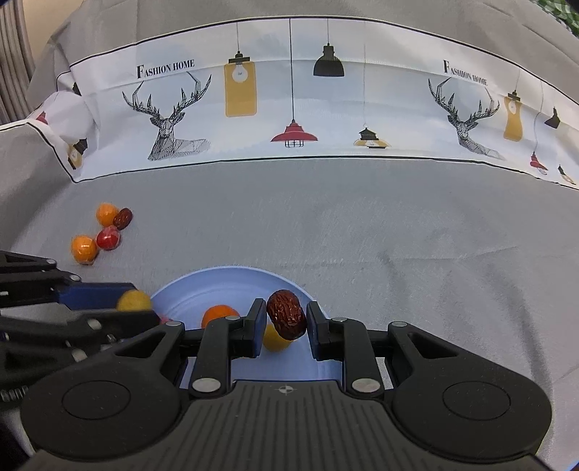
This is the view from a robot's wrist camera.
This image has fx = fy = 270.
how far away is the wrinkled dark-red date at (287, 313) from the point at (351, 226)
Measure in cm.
20.7 centimetres
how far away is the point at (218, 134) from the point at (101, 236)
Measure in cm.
28.2 centimetres
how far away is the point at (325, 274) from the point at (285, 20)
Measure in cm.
44.5 centimetres
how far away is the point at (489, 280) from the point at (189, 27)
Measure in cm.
63.7 centimetres
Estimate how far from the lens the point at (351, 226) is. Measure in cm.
31.7 centimetres
